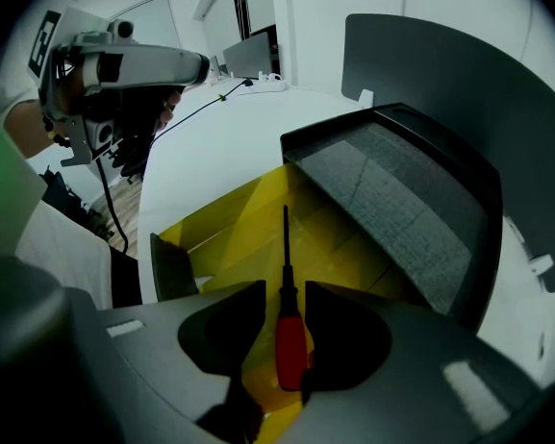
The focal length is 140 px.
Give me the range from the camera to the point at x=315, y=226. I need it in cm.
15.3 cm
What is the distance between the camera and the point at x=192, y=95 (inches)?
27.6 in
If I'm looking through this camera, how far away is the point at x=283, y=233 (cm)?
15.5 cm
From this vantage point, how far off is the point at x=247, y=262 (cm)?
14.6 cm
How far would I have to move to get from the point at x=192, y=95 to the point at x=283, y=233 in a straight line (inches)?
46.1 in
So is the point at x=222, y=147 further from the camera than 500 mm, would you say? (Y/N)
N
